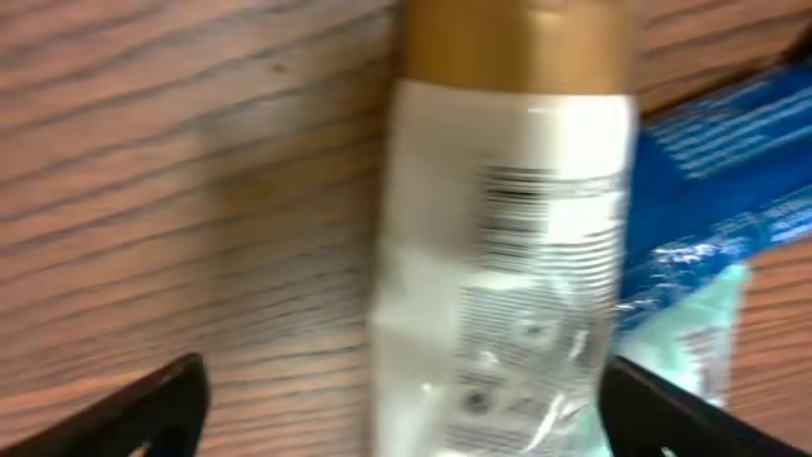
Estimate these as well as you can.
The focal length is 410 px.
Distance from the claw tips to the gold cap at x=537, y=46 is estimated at 8 centimeters.
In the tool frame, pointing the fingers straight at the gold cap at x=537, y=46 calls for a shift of 3 centimeters to the right and 7 centimeters up.
